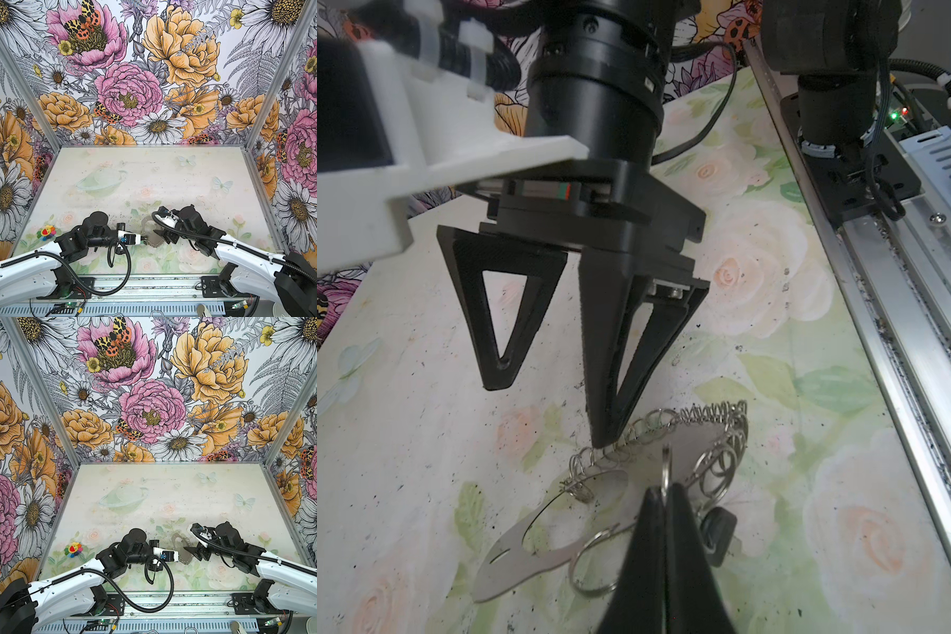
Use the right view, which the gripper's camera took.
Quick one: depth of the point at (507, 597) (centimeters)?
Roughly 25.5 cm
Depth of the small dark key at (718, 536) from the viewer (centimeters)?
Roughly 20.1 cm
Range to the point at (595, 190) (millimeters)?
Roughly 130 mm
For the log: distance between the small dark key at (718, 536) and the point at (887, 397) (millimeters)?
Roughly 131 mm
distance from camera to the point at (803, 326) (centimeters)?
Roughly 25.6 cm
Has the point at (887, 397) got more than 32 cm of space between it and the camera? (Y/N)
N
